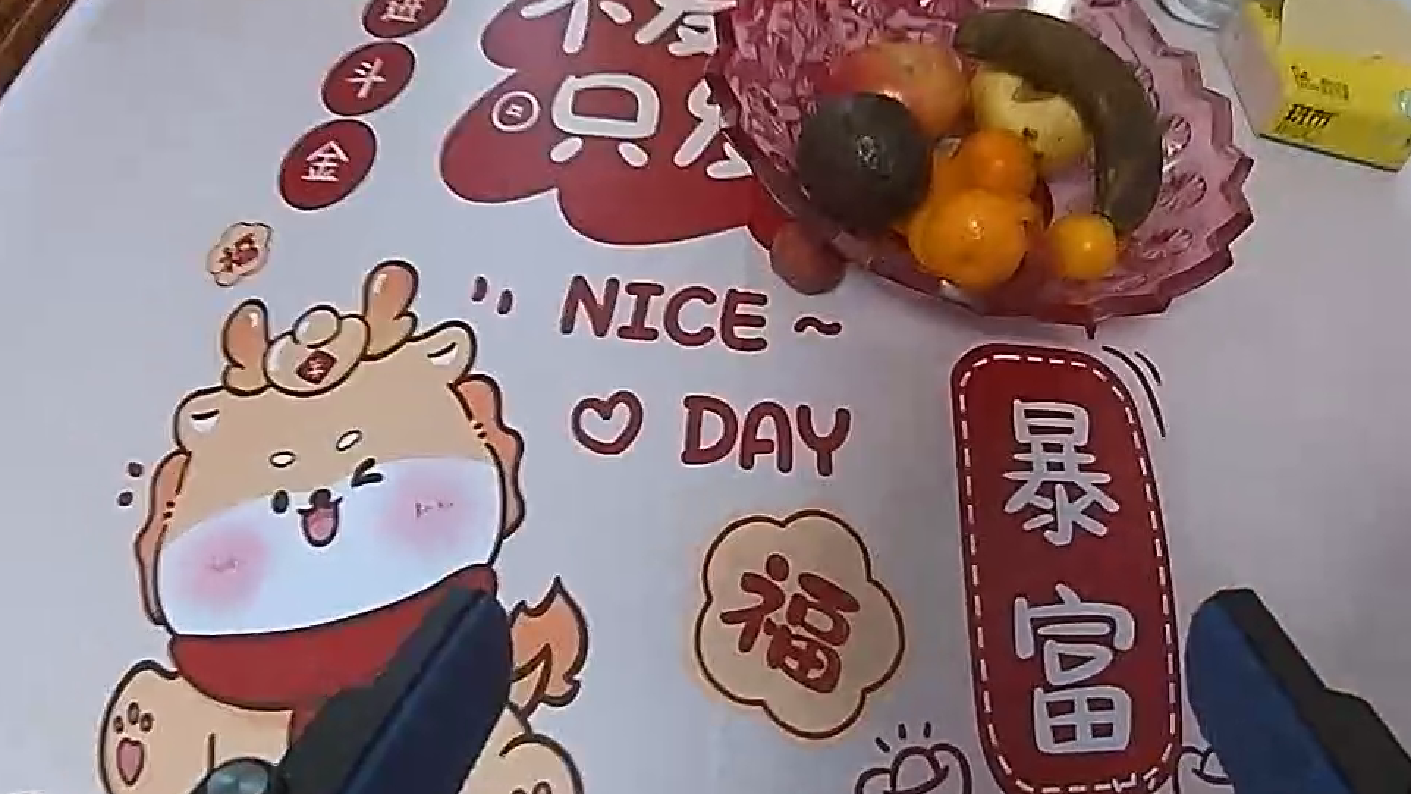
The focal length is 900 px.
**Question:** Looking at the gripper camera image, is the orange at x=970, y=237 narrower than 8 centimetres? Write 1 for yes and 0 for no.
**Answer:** 1

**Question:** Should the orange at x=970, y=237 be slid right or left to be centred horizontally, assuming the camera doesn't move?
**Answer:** left

